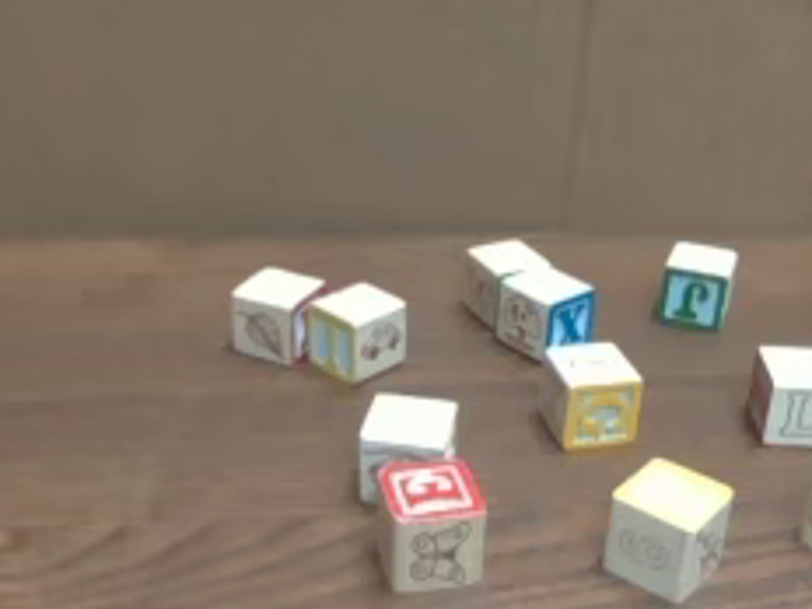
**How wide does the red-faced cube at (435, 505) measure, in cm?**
I'd say 3.2 centimetres.

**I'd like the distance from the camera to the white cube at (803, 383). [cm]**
The white cube at (803, 383) sits about 44.1 centimetres away.

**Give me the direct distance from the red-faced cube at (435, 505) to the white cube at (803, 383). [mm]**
It comes to 168 millimetres.

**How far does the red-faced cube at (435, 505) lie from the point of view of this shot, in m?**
Roughly 0.362 metres from the viewpoint.

